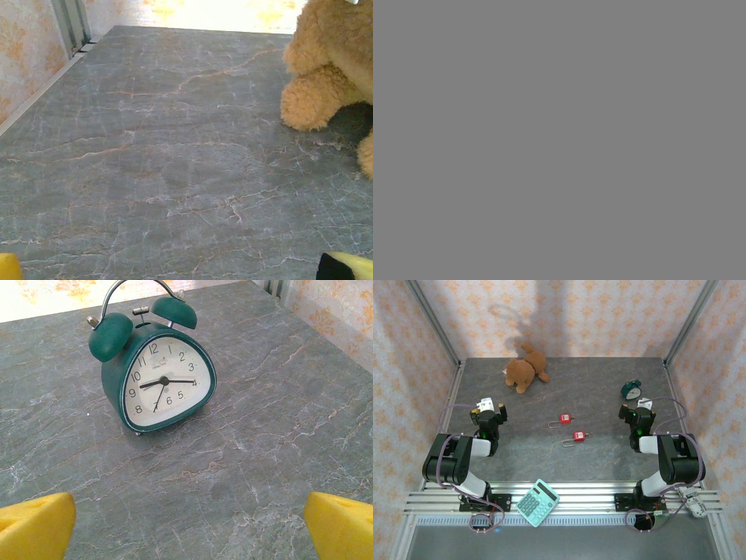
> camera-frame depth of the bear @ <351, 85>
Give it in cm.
The distance from the camera to the bear @ <351, 85> is 24.4 centimeters.
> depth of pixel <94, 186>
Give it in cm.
The distance from the camera to pixel <94, 186> is 23.1 centimeters.
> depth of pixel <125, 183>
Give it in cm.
The distance from the camera to pixel <125, 183> is 23.2 centimeters.
